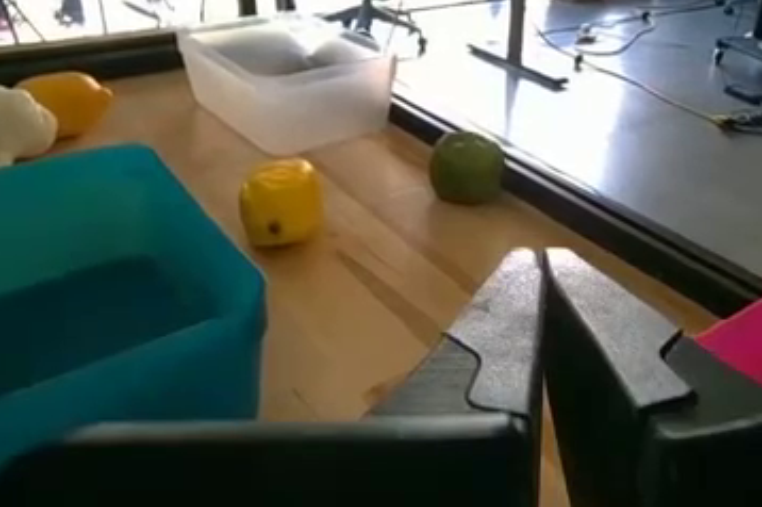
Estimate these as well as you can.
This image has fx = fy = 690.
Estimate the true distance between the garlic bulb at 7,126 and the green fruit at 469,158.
32.9 cm.
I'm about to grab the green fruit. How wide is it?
4.9 cm.
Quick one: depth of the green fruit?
46.4 cm.
